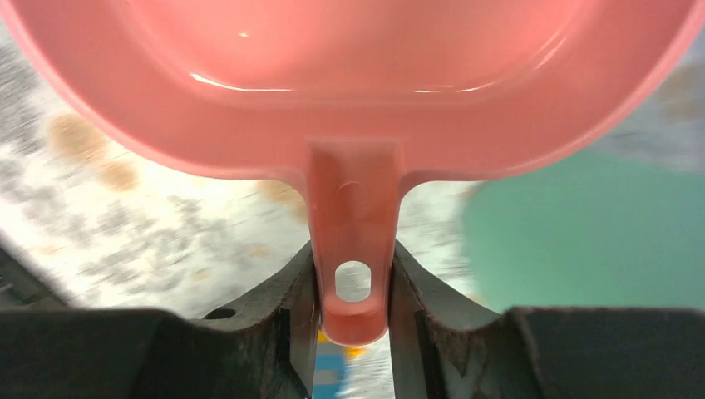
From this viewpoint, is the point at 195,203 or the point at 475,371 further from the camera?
the point at 195,203

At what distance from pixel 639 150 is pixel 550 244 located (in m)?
0.146

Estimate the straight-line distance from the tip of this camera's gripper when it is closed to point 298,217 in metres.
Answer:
0.222

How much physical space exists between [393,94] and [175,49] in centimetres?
6.2

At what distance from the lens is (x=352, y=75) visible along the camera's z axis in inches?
3.97

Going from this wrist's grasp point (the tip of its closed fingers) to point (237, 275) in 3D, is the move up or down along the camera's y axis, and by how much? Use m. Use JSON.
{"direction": "down", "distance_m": 0.057}

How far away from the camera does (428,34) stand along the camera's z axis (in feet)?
0.308

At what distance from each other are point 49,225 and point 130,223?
2.57 inches

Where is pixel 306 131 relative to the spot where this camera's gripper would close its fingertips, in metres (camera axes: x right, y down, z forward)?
(-0.013, -0.038, -0.052)

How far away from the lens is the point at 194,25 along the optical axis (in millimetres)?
96

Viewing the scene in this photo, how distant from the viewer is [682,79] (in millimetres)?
404

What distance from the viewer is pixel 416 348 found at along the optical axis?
68mm

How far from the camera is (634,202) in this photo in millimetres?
406

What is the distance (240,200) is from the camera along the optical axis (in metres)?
0.346

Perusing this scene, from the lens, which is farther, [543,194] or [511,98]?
[543,194]

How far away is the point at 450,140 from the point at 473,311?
0.146 ft

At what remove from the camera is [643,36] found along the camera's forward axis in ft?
0.249

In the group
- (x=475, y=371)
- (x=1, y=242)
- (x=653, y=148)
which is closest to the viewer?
(x=475, y=371)

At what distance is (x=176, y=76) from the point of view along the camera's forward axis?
0.332 feet

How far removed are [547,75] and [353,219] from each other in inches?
2.52

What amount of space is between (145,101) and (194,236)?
28.2 cm

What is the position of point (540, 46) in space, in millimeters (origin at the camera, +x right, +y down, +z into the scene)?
(48, -41, 93)

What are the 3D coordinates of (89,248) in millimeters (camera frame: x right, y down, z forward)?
(-248, 41, 331)

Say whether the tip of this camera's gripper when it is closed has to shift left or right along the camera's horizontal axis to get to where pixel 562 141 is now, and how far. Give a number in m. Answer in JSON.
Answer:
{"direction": "right", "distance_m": 0.051}

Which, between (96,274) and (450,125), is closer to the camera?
(450,125)

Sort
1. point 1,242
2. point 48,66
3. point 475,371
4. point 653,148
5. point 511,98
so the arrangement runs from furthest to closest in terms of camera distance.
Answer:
point 653,148 > point 1,242 > point 511,98 > point 48,66 > point 475,371

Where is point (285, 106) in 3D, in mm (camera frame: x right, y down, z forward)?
(-20, -28, 104)
